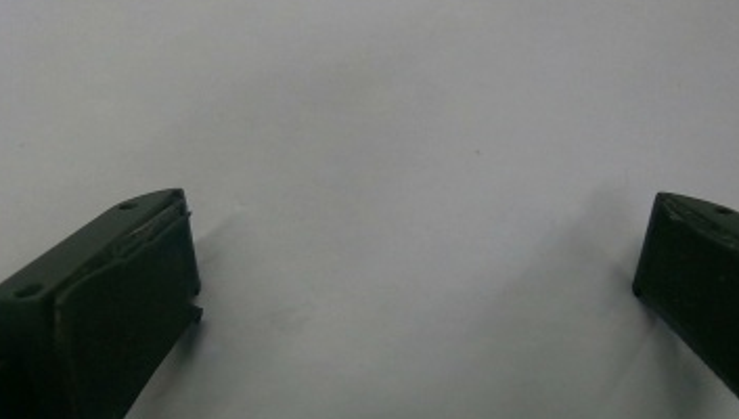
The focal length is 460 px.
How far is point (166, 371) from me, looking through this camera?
9.3 cm
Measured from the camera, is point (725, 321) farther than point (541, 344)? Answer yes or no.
no
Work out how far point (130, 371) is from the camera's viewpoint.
6.8 cm
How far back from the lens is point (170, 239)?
7.7 cm
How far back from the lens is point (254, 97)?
11.8 cm
